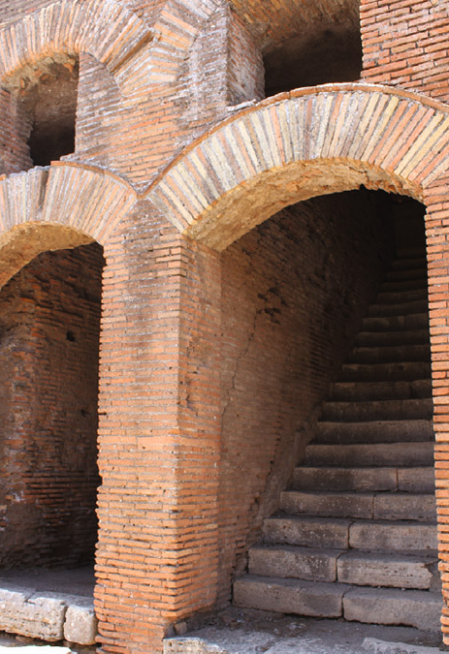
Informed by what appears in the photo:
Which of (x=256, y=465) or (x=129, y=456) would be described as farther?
(x=256, y=465)

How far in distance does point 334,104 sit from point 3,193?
347 cm

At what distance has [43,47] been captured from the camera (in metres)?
6.63

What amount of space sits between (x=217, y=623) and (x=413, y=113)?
4.20 m

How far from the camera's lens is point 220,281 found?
582 centimetres

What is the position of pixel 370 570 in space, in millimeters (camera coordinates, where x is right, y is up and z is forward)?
(1235, -2054, 5475)

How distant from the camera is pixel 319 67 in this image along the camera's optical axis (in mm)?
6811

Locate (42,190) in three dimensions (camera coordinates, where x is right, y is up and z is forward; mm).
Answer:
(-1746, 1308, 6252)

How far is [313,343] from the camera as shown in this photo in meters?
7.85

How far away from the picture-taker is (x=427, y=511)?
593 cm

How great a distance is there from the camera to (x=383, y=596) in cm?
517

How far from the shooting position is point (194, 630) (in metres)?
5.05

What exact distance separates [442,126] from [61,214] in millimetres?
3408

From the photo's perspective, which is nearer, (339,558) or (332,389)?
(339,558)

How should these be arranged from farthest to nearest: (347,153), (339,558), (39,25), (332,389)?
(332,389), (39,25), (339,558), (347,153)

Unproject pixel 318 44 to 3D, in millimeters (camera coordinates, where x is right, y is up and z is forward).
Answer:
(906, 2727, 6377)

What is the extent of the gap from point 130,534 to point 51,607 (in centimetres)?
110

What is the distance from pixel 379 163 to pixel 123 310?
7.68ft

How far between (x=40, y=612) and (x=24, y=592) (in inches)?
13.8

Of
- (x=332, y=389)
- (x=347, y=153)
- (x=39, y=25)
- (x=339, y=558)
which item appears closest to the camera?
(x=347, y=153)

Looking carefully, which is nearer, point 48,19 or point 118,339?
point 118,339

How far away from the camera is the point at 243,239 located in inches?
251

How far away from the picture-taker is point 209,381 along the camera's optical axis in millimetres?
5512
